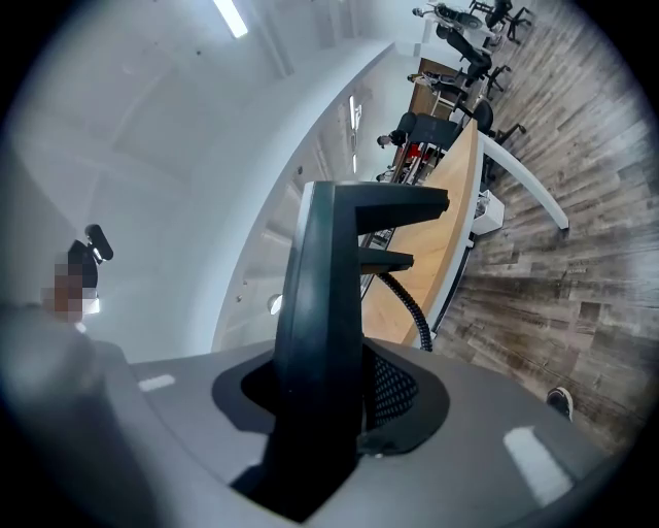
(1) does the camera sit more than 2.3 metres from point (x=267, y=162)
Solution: No
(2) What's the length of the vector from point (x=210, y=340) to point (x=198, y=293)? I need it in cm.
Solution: 63.9 centimetres
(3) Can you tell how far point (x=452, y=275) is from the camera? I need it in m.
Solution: 0.341 metres
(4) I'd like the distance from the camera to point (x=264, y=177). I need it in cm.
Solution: 156.8 centimetres
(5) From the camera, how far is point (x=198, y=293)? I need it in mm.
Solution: 1617 millimetres
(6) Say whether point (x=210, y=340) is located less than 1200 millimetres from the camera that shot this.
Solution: No
